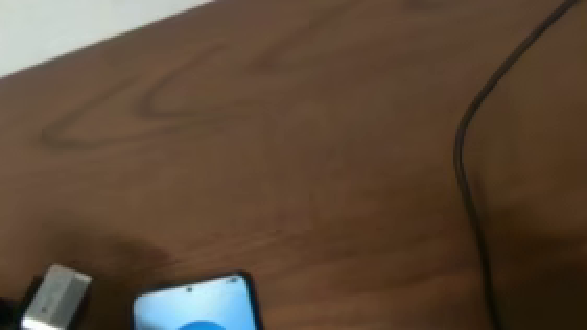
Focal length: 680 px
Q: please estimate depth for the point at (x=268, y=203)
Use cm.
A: 47.6 cm
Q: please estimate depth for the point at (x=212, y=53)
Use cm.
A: 58.6 cm
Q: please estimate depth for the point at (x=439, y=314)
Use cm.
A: 39.2 cm
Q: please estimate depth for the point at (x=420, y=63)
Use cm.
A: 50.5 cm
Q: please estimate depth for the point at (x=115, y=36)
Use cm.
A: 64.2 cm
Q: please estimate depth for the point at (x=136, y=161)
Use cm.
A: 54.1 cm
